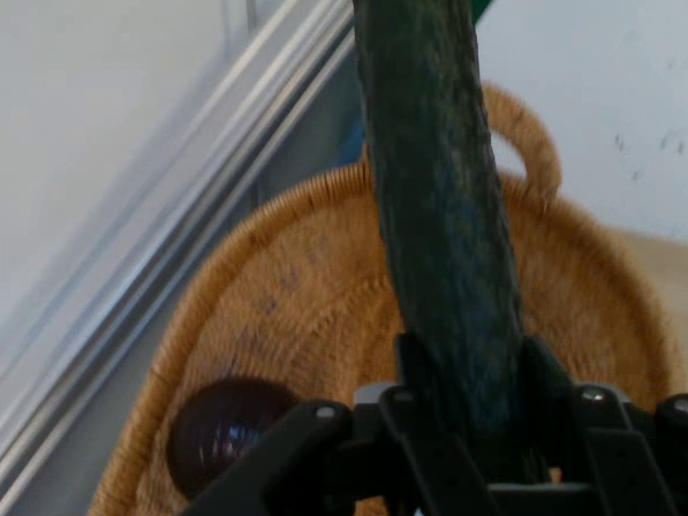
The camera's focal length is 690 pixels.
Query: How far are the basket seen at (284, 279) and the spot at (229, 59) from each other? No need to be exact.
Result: 28 cm
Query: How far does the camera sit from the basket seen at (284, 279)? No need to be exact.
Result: 43 cm
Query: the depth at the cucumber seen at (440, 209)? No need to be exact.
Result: 16 cm
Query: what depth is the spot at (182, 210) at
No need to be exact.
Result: 56 cm
